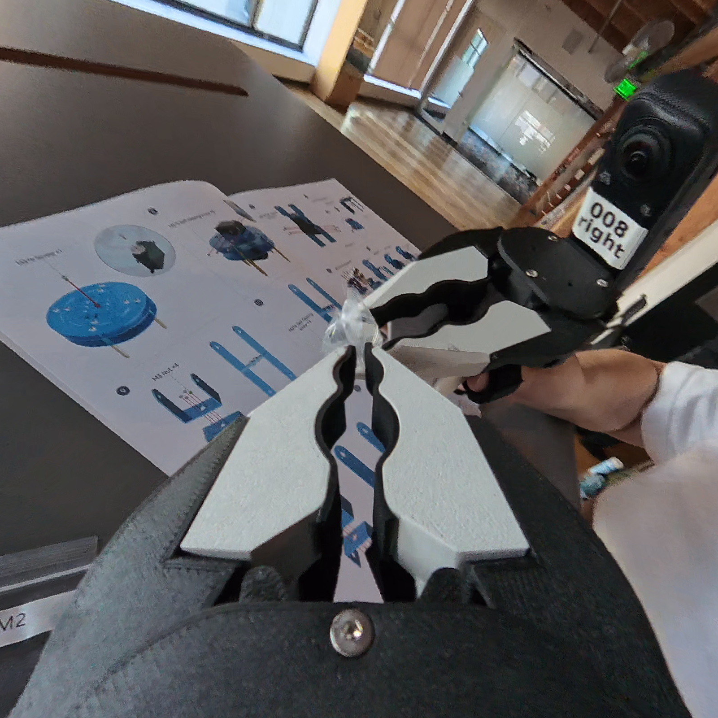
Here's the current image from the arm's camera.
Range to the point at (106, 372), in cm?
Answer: about 17.4 centimetres
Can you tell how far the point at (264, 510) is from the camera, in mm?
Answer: about 70 millimetres
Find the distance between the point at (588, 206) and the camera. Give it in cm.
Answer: about 20.2 centimetres
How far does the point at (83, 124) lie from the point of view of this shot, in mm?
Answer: about 295 millimetres
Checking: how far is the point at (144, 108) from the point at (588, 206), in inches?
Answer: about 15.5 inches
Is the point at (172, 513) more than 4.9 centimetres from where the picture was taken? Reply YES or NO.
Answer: YES
